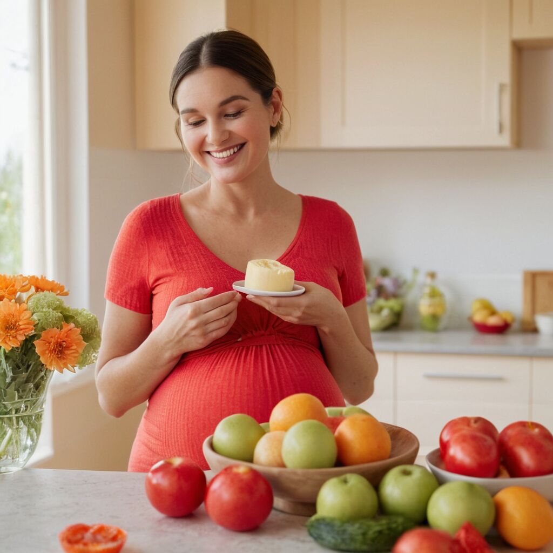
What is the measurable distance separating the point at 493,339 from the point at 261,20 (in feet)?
5.23

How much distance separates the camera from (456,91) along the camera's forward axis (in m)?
3.04

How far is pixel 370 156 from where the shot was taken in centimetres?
346

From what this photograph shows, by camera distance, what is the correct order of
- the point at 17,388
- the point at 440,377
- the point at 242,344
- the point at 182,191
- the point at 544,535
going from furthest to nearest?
the point at 440,377
the point at 182,191
the point at 242,344
the point at 17,388
the point at 544,535

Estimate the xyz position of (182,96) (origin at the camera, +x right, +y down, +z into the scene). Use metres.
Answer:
(-0.18, -0.34, 1.46)

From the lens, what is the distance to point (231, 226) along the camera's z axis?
5.14ft

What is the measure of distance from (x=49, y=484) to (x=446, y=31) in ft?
8.10

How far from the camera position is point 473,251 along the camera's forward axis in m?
3.40

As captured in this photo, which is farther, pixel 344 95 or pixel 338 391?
pixel 344 95

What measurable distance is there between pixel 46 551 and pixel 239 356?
0.57 metres

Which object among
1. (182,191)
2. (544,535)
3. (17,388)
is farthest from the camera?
(182,191)

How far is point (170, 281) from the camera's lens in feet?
4.86

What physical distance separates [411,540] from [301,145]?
8.23 feet

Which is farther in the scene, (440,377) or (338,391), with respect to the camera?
(440,377)

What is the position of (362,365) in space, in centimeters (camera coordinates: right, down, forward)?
(18, 18, 158)

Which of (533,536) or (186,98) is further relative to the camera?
(186,98)

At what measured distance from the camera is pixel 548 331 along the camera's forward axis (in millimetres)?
3180

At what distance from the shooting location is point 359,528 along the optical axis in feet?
2.82

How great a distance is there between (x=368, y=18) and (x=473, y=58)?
447 mm

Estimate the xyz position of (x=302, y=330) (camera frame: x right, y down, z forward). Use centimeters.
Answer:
(5, 11, 150)

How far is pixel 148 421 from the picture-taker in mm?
1449

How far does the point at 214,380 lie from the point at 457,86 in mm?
2068

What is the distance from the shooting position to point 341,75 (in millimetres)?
3115
